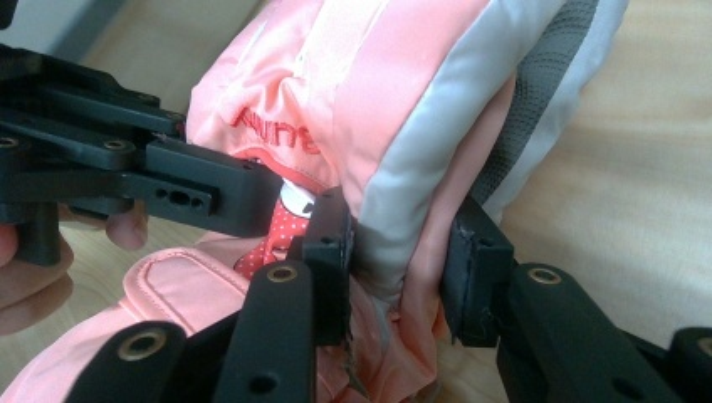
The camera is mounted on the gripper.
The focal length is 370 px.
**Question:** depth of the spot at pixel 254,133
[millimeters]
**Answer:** 95 mm

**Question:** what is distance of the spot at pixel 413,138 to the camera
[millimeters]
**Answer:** 68 mm

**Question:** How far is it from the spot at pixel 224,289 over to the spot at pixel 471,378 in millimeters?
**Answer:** 101 mm

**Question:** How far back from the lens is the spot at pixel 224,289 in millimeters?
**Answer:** 81 mm

